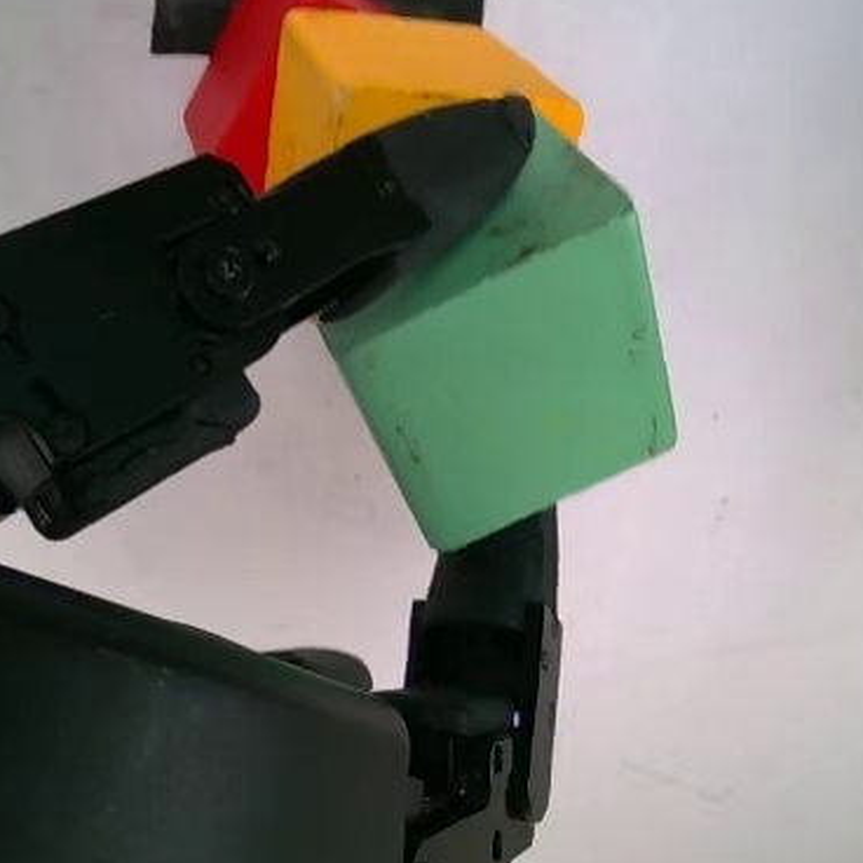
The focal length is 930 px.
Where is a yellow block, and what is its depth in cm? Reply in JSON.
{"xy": [355, 73], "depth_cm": 15.3}
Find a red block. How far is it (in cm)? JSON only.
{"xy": [230, 104], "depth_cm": 20.4}
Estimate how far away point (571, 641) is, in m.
0.425
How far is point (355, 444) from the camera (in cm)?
32.5
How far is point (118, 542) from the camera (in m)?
0.331
